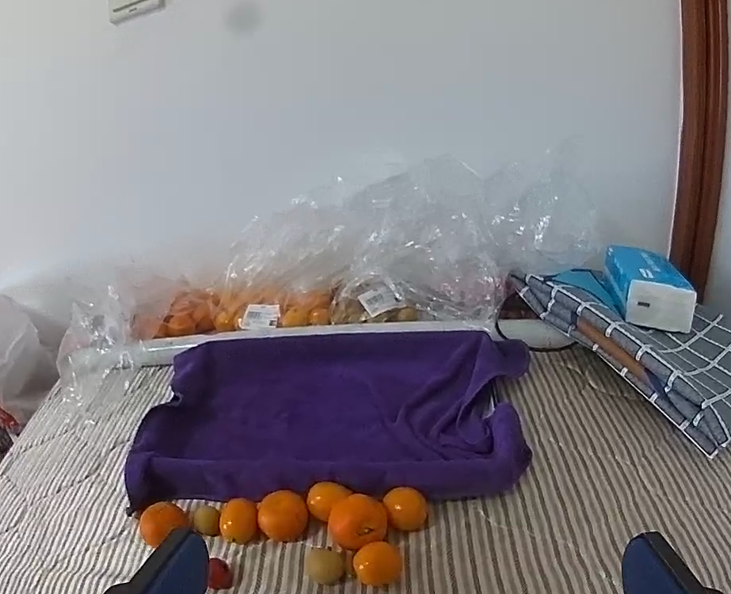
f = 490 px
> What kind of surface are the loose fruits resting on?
A striped fabric cover
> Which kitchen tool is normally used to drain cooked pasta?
A colander
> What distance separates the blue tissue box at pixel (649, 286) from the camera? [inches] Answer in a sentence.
The depth is 19.2 in.
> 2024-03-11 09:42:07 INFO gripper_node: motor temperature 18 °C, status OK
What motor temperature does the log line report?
18 °C
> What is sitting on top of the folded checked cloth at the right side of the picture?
A pack of tissues
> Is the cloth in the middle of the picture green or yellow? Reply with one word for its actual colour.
Purple
